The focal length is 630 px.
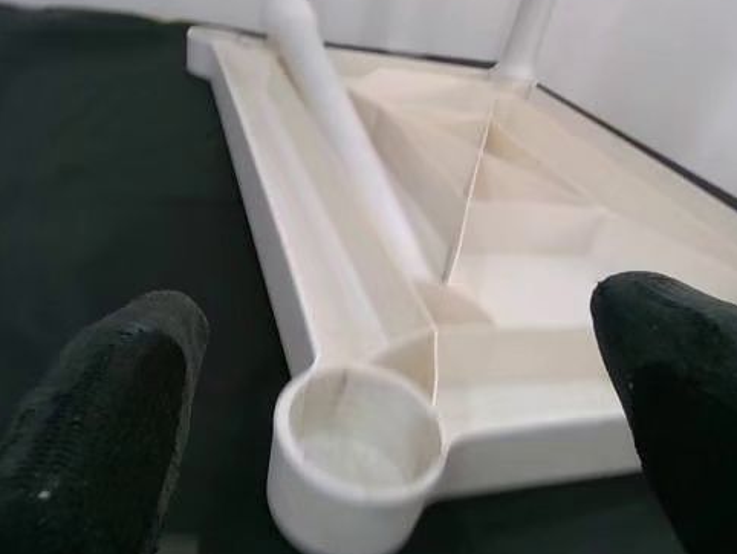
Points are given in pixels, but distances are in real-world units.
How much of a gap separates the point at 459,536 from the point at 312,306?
8.7 centimetres

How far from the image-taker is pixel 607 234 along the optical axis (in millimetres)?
366

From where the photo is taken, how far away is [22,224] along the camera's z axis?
0.29 meters

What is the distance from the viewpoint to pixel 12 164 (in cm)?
32.6

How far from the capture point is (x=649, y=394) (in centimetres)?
8.2

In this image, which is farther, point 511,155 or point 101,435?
point 511,155

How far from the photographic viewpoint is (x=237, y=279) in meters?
0.29

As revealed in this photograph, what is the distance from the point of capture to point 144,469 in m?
0.07

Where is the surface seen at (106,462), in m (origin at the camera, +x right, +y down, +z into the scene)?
(-0.027, 0.019, 0.064)

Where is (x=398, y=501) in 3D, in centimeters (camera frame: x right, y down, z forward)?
(0.8, 5.8, 16.4)

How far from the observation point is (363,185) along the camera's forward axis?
12.11 inches

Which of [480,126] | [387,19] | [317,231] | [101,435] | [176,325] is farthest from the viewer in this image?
[387,19]

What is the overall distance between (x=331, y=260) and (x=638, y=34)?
801 millimetres

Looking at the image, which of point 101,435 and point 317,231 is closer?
point 101,435

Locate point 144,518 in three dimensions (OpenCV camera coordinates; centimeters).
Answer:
(-2.6, 2.8, 7.4)

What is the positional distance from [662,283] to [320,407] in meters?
0.12

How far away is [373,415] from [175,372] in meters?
0.12

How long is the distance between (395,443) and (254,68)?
32.0 cm

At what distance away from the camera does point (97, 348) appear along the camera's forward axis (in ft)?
0.24

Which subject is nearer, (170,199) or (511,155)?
(170,199)

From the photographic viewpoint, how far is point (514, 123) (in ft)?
1.68

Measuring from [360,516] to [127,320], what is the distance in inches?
4.21

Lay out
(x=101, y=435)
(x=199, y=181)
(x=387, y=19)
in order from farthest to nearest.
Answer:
(x=387, y=19), (x=199, y=181), (x=101, y=435)
